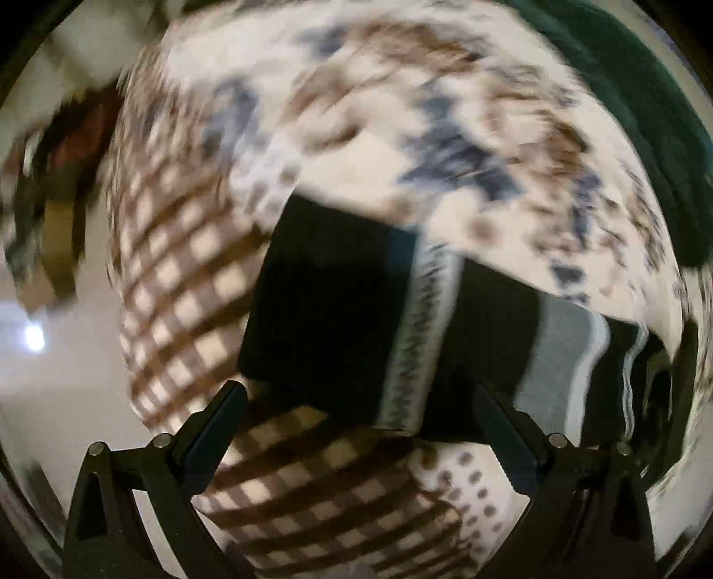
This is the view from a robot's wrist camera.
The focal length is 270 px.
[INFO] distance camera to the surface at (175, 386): 13.0 cm
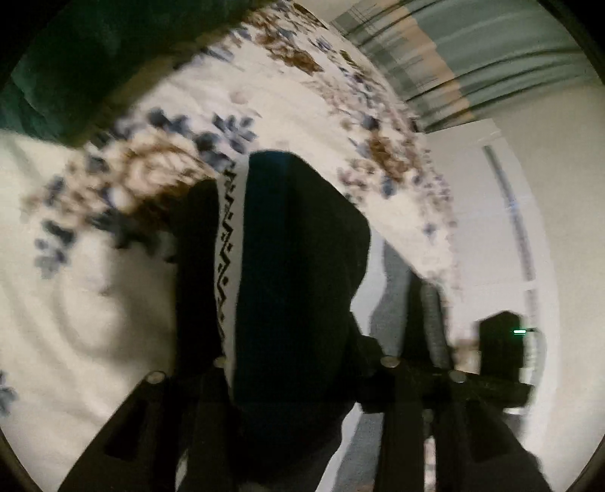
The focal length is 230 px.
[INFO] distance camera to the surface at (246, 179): 8.8 cm
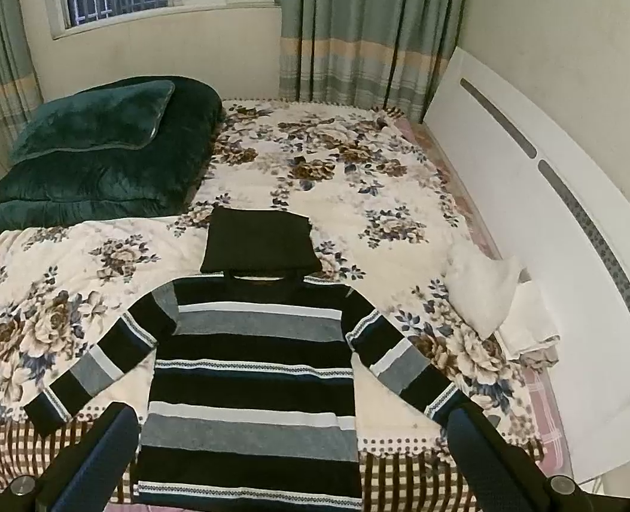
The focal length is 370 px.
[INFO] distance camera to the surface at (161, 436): 61.1 cm
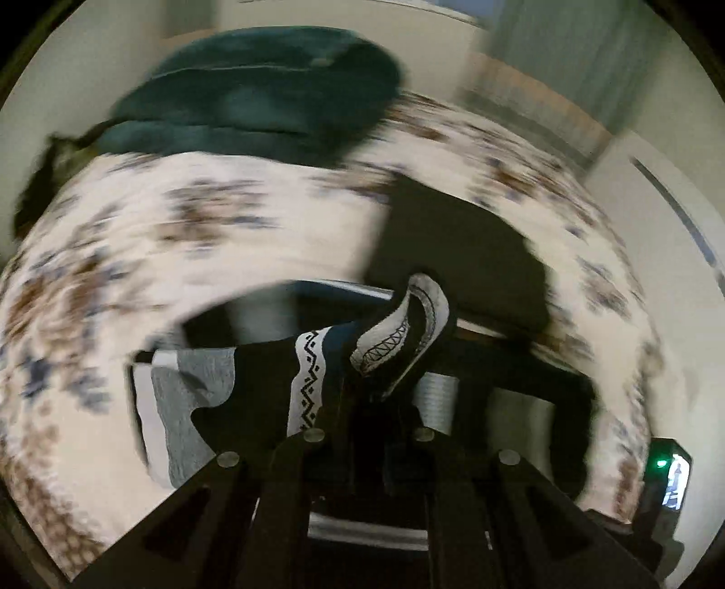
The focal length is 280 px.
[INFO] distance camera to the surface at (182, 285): 29.1 cm
